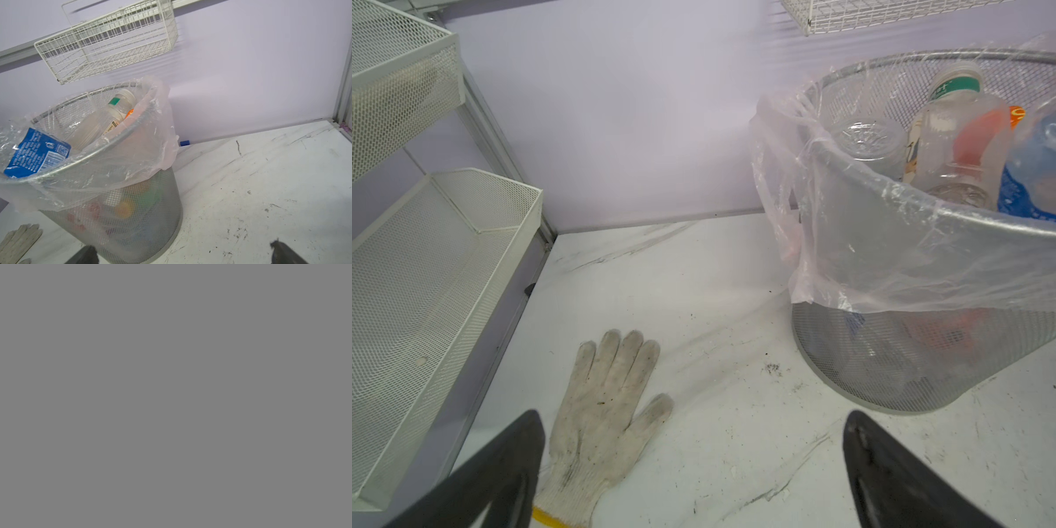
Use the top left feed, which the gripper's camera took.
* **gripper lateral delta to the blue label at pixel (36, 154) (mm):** left by 191
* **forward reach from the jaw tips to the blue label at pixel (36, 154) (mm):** 156
